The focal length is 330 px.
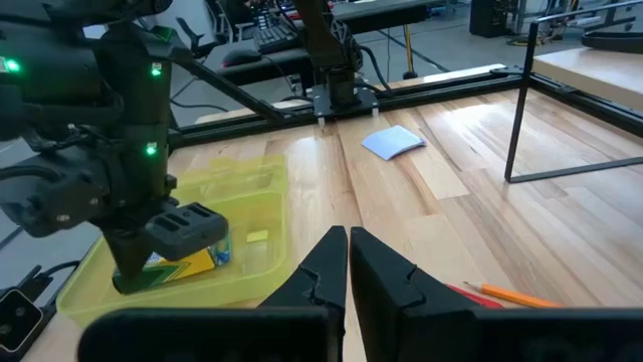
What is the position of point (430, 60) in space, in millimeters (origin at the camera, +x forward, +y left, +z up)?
(3129, -1063, 1190)

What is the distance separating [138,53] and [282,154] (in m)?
0.35

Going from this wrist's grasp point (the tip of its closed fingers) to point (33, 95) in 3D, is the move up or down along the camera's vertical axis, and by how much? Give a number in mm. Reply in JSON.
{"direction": "up", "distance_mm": 68}

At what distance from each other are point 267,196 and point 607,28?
0.39m

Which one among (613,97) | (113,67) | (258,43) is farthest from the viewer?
(258,43)

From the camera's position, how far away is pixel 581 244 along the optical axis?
300mm

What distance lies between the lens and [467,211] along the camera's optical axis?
14.34 inches

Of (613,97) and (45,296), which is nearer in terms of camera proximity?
(613,97)

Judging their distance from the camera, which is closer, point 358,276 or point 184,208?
point 358,276

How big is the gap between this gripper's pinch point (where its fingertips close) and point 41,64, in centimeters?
19.5

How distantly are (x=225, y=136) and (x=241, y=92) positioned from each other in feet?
0.31

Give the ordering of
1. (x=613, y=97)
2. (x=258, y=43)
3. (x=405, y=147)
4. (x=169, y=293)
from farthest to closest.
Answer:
(x=258, y=43), (x=405, y=147), (x=169, y=293), (x=613, y=97)

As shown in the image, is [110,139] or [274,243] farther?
[274,243]

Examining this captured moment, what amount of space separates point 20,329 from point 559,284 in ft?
1.55

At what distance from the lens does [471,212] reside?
36.2 cm

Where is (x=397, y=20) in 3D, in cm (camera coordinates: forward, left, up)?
(106.0, -25.2, 53.5)

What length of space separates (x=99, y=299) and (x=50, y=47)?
25.1cm

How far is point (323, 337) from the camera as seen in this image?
36 mm

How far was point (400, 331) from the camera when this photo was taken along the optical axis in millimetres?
62

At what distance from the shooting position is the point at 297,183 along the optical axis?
478 millimetres

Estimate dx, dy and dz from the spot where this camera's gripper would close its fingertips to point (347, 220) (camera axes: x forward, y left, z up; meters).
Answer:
(0.277, -0.021, -0.024)

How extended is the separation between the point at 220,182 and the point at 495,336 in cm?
51.0

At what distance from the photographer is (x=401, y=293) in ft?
0.21

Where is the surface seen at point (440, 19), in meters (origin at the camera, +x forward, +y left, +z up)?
(4.357, -1.619, 2.215)

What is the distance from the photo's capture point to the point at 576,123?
0.49 metres

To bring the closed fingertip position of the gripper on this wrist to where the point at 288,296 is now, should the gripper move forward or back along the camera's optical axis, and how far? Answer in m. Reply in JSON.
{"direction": "back", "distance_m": 0.047}

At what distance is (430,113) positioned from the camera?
61.6cm
